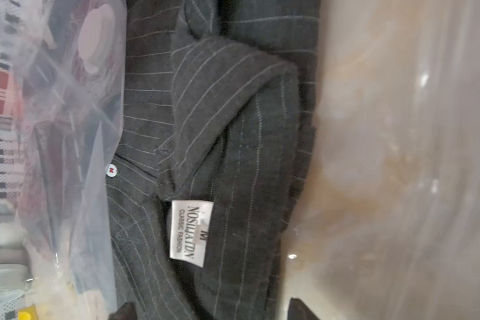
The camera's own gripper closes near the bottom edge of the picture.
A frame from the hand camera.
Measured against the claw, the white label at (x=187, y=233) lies left.
